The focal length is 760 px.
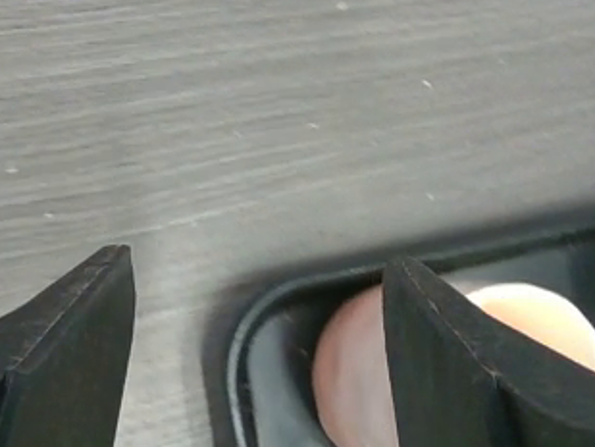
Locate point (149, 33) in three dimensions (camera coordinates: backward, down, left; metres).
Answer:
(-0.305, -0.078, 0.061)

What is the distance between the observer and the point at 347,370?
11.42 inches

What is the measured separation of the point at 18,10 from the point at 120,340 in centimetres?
19.8

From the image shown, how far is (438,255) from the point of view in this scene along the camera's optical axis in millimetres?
347

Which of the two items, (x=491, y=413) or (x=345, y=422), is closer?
(x=491, y=413)

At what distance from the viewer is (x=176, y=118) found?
0.309 meters

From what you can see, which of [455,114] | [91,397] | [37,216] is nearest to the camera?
[91,397]

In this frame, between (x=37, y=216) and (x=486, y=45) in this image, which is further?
(x=486, y=45)

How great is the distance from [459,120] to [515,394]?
0.290 metres

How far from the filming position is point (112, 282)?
0.130m

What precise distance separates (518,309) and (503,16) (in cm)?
16.9

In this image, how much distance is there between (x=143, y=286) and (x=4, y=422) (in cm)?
22.9

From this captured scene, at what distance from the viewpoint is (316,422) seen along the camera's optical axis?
13.00 inches

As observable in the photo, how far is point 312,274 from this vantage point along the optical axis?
0.311 m

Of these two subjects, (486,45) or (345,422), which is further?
(486,45)

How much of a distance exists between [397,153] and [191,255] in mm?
106

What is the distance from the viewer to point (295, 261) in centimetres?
32.8

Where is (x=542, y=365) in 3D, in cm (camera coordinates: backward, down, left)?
(-9.1, 1.7, -2.9)

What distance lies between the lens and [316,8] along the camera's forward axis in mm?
333

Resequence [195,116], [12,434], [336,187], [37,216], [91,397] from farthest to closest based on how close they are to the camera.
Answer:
[336,187], [195,116], [37,216], [91,397], [12,434]

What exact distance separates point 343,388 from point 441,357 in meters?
0.195

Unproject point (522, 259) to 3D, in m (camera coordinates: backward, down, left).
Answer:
(-0.370, 0.017, -0.108)

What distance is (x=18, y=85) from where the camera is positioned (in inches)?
11.29
